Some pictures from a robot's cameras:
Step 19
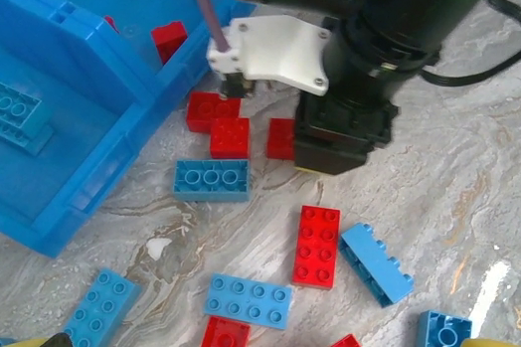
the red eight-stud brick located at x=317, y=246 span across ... 31 mm
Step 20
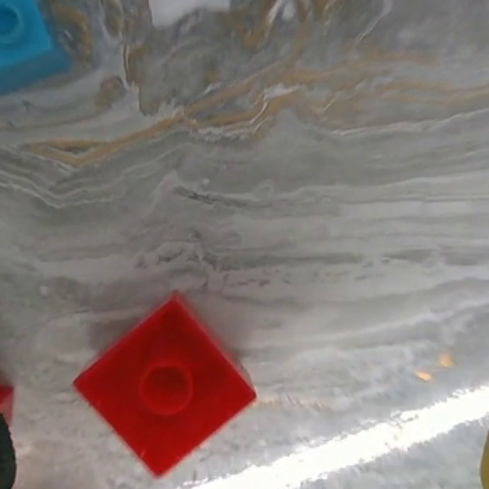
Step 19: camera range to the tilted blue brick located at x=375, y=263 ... 290 mm
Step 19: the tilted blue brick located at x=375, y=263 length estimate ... 63 mm
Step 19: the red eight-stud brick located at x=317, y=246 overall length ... 63 mm
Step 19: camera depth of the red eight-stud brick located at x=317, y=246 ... 309 mm
